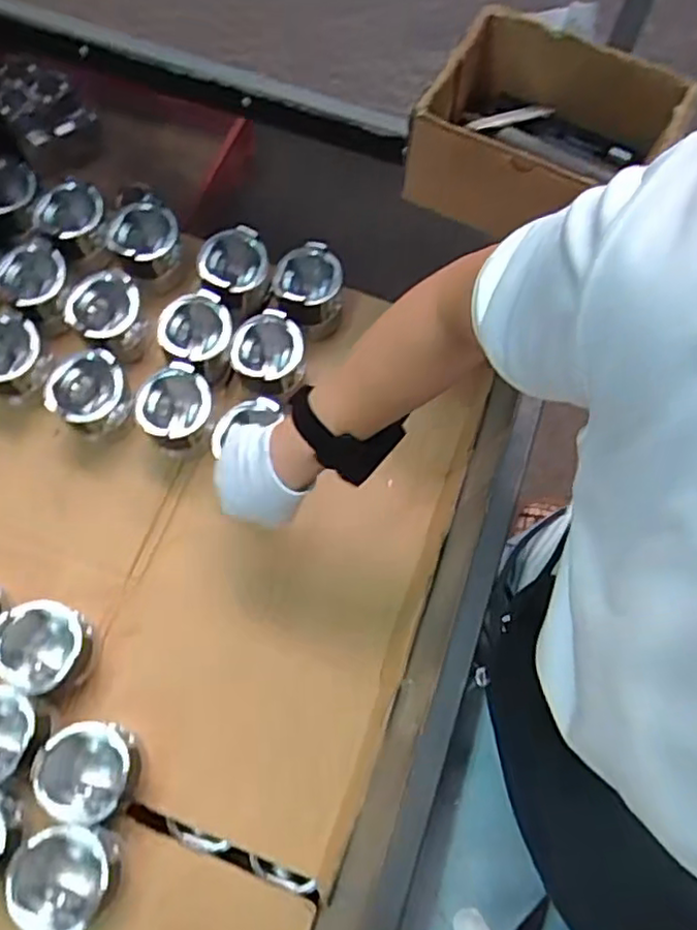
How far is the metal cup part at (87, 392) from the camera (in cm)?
77.5
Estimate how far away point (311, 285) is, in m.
0.781
